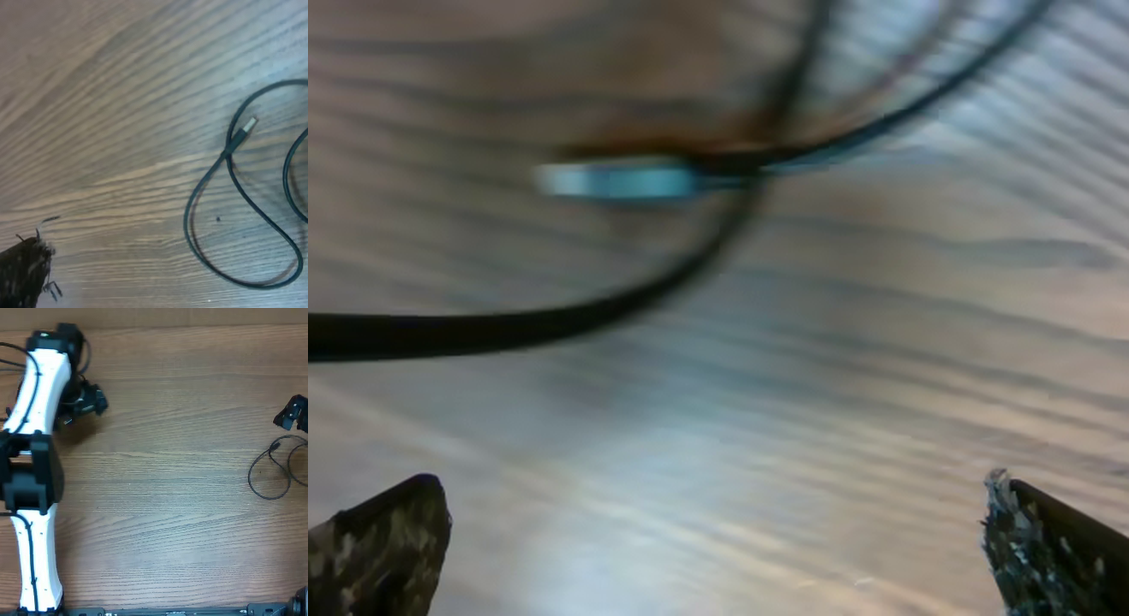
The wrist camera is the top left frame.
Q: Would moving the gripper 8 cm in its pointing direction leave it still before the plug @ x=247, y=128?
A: Yes
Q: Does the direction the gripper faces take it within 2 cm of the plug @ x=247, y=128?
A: No
